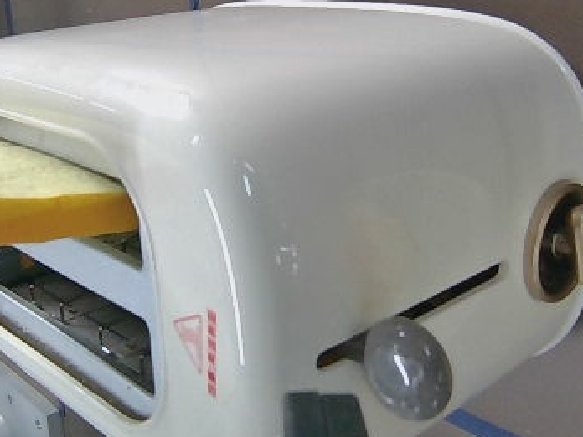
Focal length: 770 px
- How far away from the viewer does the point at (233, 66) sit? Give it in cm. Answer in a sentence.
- The point at (233, 66) appears at a camera distance of 20.8cm.
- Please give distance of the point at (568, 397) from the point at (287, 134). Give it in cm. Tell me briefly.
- Straight-line distance, the point at (568, 397) to the point at (287, 134): 19.7cm.
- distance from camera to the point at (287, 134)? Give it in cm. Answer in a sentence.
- The point at (287, 134) appears at a camera distance of 18.5cm.
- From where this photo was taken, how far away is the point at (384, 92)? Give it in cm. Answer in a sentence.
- Measured from the camera, the point at (384, 92) is 21.1cm away.
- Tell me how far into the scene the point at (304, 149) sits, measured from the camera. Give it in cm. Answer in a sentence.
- The point at (304, 149) is at a depth of 18.6cm.
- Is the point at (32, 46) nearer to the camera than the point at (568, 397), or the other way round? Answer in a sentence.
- Of the point at (568, 397) and the point at (32, 46), the camera is closer to the point at (32, 46).
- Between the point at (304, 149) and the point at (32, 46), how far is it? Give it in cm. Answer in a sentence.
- Taking depth into account, the point at (32, 46) and the point at (304, 149) are 12.8cm apart.
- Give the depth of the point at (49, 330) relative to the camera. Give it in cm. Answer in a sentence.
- By my estimate, the point at (49, 330) is 28.8cm from the camera.
